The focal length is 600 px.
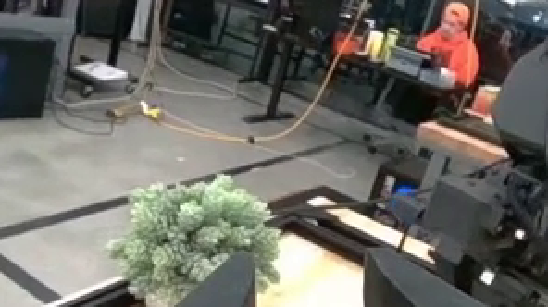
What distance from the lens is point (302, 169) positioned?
4.200 m

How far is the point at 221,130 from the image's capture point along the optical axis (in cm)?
460.3

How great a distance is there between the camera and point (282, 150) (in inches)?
177.66

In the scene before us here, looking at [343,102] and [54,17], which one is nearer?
[54,17]

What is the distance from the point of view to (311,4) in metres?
4.445

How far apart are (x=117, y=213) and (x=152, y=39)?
280.8 cm

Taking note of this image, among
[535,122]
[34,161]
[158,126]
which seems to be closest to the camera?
[535,122]

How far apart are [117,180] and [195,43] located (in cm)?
263.2

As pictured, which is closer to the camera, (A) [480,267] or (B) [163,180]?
(A) [480,267]

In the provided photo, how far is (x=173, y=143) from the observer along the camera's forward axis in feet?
13.420

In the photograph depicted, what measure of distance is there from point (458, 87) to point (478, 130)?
1752 millimetres

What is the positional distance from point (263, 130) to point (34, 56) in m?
1.906

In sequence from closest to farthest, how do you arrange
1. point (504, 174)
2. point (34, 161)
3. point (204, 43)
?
point (504, 174), point (34, 161), point (204, 43)

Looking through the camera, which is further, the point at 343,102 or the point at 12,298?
the point at 343,102

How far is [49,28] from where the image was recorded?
12.397ft

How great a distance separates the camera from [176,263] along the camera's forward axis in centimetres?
50.5

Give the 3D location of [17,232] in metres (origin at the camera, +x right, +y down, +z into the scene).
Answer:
(-1.053, 0.323, 2.409)

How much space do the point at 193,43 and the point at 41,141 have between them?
239.0cm

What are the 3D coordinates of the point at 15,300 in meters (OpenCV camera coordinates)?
(-0.871, 0.496, 1.969)

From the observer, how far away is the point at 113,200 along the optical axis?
9.686 ft

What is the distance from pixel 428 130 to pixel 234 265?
6.570ft

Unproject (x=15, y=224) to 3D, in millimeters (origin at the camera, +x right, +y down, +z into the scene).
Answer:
(-1081, 298, 2457)

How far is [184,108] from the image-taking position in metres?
4.905
